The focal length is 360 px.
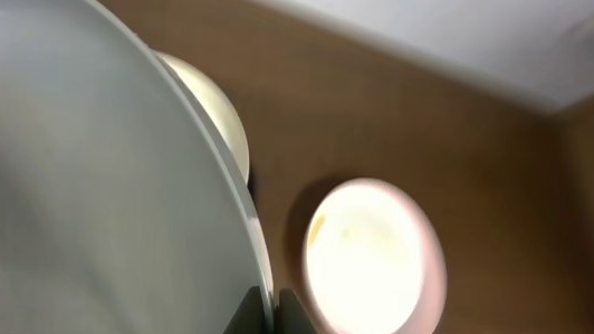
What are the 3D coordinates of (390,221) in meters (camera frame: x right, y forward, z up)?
(0.113, 0.450, -0.067)

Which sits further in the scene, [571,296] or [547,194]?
[547,194]

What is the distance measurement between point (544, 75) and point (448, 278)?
0.43m

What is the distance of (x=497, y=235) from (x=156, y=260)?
56.5 cm

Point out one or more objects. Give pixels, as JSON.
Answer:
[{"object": "white plate", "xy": [61, 219]}]

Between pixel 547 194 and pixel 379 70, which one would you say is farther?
pixel 547 194

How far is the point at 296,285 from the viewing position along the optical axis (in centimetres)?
36.5

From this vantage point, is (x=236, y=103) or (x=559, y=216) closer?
(x=236, y=103)

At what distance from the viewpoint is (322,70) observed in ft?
1.66

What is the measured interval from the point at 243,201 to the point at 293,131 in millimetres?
343

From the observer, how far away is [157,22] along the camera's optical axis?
400 millimetres

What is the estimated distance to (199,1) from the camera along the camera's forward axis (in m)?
0.44

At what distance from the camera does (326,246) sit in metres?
0.39

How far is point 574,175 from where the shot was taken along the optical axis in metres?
0.74

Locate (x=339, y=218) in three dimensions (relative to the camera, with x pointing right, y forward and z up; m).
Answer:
(0.048, 0.415, -0.058)

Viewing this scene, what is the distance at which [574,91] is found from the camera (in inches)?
28.26

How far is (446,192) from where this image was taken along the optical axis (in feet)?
1.77

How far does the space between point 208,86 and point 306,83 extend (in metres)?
0.16
